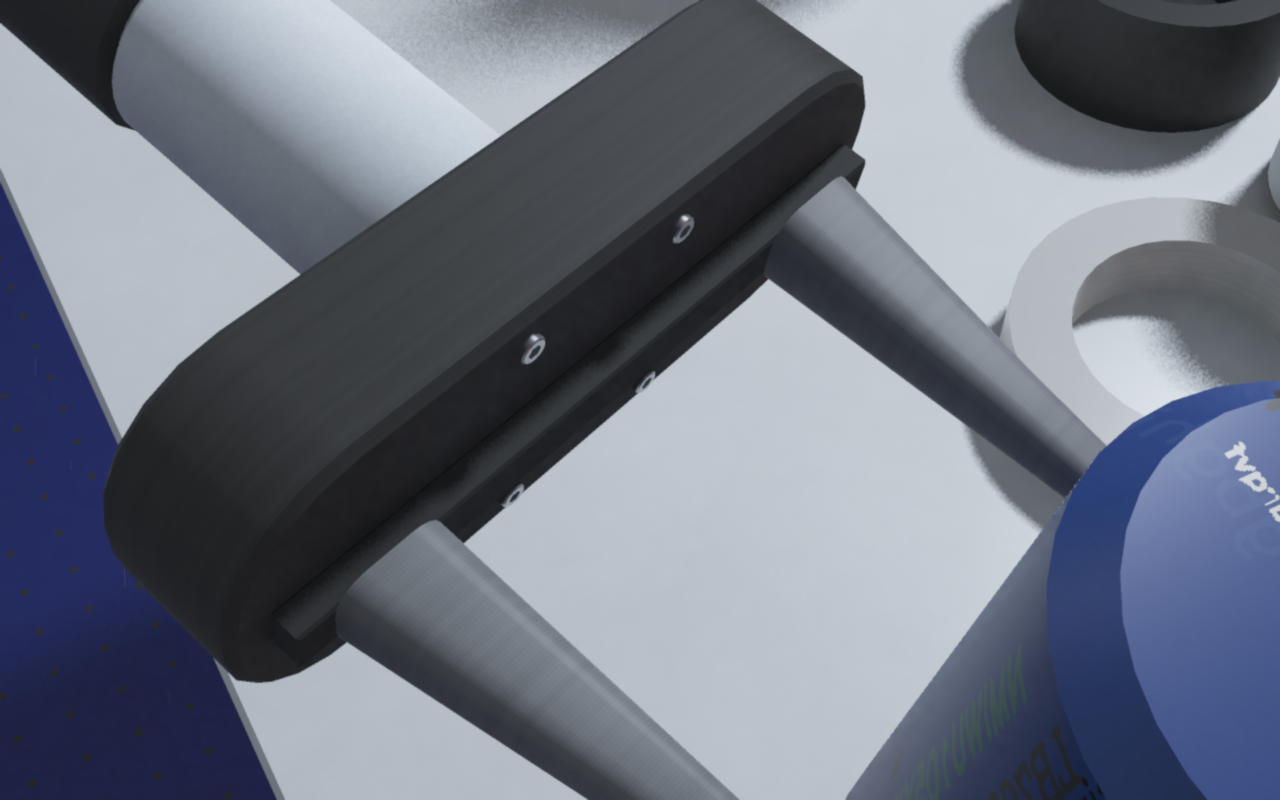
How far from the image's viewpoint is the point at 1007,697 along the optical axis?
17.8 centimetres

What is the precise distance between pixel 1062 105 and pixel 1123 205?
0.253ft

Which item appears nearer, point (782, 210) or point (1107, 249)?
point (782, 210)

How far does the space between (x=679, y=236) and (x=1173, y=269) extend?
308 millimetres

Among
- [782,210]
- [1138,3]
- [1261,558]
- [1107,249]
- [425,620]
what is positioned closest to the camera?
[1261,558]

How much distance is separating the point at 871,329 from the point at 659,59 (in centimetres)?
5.8

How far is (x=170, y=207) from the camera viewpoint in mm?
541

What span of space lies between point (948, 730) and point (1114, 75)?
394mm

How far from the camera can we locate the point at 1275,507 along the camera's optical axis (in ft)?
0.57

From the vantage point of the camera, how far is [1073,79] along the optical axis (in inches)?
21.72

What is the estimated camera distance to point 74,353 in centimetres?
152.3

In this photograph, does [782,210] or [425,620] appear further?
[782,210]

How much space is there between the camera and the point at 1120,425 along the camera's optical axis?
447 millimetres

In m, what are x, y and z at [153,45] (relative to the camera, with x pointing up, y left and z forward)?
(0.060, 0.082, 0.259)

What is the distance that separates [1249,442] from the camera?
179 mm

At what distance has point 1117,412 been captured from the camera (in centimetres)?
45.0

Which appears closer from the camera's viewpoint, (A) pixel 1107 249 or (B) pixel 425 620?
(B) pixel 425 620

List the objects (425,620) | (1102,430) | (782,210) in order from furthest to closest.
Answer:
(1102,430), (782,210), (425,620)

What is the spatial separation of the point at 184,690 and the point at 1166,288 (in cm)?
101.0

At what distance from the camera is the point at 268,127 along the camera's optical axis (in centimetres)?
25.1

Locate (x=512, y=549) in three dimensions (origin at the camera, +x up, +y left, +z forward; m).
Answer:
(-0.044, 0.038, 0.455)

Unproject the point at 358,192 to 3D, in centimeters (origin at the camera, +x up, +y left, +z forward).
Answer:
(3.3, 4.5, 24.5)

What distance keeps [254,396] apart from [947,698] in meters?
0.10
